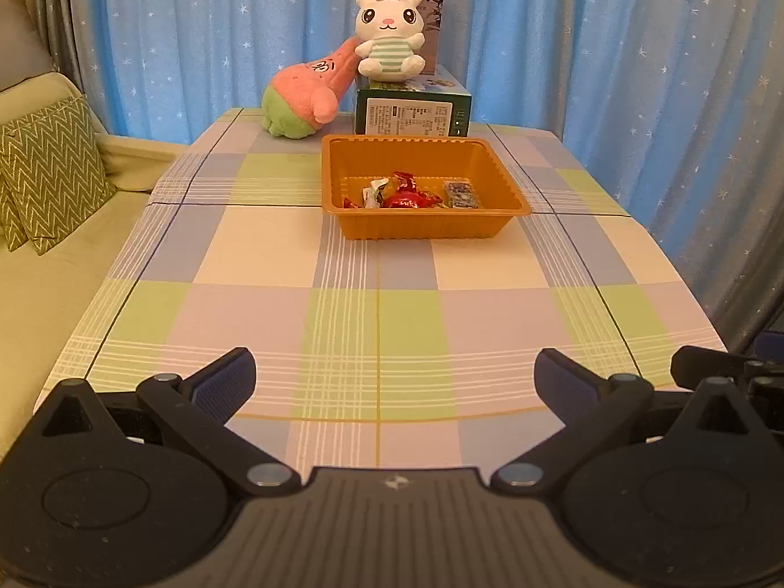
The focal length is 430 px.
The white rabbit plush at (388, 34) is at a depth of 69 cm.
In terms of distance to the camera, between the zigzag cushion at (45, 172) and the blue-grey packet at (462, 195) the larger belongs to the zigzag cushion.
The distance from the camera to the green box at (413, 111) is 73 cm.
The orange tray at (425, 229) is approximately 27 cm in width.
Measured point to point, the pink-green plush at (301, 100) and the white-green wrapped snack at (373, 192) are 28 cm apart.
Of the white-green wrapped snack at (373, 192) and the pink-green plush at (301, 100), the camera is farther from the pink-green plush.
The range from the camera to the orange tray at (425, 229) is 56 cm.
